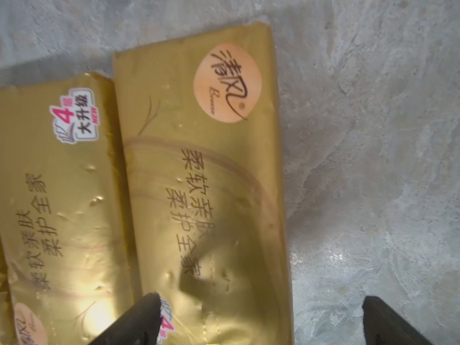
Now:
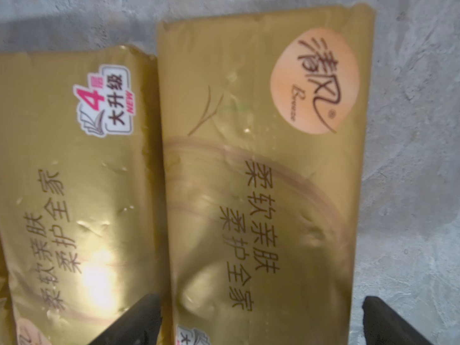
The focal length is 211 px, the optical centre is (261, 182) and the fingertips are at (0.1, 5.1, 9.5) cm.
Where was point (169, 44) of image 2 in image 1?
[120, 68]
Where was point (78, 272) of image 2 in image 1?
[59, 255]
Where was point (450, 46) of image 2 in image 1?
[372, 45]
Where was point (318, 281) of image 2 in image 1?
[251, 243]
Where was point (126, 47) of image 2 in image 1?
[89, 74]
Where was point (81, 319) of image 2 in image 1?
[64, 297]
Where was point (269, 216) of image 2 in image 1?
[204, 191]
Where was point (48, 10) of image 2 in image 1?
[42, 54]
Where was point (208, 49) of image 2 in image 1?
[148, 68]
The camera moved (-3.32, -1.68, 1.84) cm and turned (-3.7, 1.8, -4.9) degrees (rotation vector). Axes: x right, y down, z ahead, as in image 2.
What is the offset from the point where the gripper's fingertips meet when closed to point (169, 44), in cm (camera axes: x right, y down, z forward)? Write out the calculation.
In image 1: (120, 68)
Lens distortion: small
Without the rotation = (120, 68) rotated by (3.7, -1.8, 4.9) degrees = (116, 34)
Parallax in x = 116 - 169 = -53 px
Pixels from centre = 116 - 261 = -145 px
Depth = (focal length * move right - pixels from centre * move ahead) / parallax = (211 * (-3.32) - (-145) * 1.84) / (-53) = (-700.52 - (-266.8)) / (-53) = -433.72 / (-53) = 8.2 cm
Right of the camera ~ -3.5 cm
Down from the camera ~ -5.0 cm
From the fingertips = (right, down, depth) - fingertips = (-3.5, -5.0, 8.2) - (0.1, 5.1, 9.5) = (-3.6, -10.1, -1.3) cm
Would the fingertips close on that exact spot? no
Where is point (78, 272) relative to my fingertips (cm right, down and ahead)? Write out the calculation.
In image 1: (59, 255)
Lens distortion: small
Without the rotation = (59, 255) rotated by (3.7, -1.8, 4.9) degrees = (45, 224)
Parallax in y = 224 - 272 = -48 px
Pixels from centre = 224 - 182 = 42 px
Depth = (focal length * move down - pixels from centre * move ahead) / parallax = (211 * (-1.68) - 42 * 1.84) / (-48) = (-354.48 - 77.28) / (-48) = -431.76 / (-48) = 9.0 cm
Right of the camera ~ -7.8 cm
Down from the camera ~ 3.6 cm
From the fingertips = (right, down, depth) - fingertips = (-7.8, 3.6, 9.0) - (0.1, 5.1, 9.5) = (-7.9, -1.5, -0.5) cm
Would the fingertips close on that exact spot? no
